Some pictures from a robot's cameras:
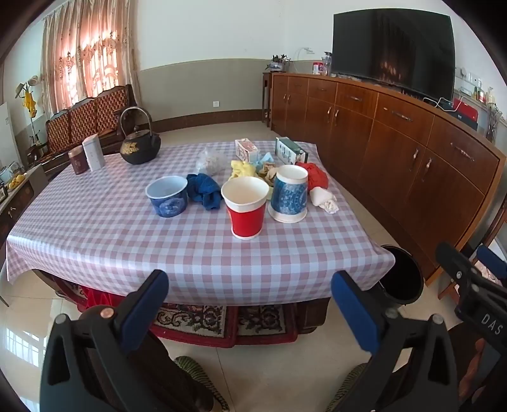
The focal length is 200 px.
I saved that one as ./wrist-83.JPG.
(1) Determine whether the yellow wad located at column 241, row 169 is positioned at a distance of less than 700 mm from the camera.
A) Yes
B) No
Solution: A) Yes
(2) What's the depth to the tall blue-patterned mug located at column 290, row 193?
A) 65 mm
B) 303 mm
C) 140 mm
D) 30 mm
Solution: B) 303 mm
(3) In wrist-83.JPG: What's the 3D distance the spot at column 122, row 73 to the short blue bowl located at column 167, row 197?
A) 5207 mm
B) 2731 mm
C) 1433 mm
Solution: B) 2731 mm
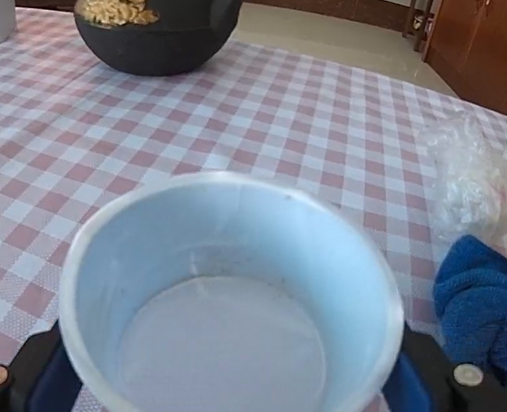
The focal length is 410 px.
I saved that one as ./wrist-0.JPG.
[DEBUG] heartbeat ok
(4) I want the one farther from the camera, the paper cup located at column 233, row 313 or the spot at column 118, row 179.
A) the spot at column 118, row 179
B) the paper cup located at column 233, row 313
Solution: A) the spot at column 118, row 179
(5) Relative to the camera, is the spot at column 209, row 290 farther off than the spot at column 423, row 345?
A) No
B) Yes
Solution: B) Yes
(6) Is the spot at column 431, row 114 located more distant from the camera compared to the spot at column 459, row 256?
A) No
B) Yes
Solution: B) Yes
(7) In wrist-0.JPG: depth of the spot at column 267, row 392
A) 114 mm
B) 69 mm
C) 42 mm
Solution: A) 114 mm
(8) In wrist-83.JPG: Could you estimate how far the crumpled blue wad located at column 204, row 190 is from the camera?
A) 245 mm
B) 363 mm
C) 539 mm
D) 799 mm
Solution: B) 363 mm
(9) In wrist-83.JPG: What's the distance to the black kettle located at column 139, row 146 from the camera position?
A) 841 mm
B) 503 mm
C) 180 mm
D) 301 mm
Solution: B) 503 mm
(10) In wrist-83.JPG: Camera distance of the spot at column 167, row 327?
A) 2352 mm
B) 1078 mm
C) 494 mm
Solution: C) 494 mm
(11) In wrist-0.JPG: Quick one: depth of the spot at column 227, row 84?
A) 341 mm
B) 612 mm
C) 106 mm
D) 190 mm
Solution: A) 341 mm
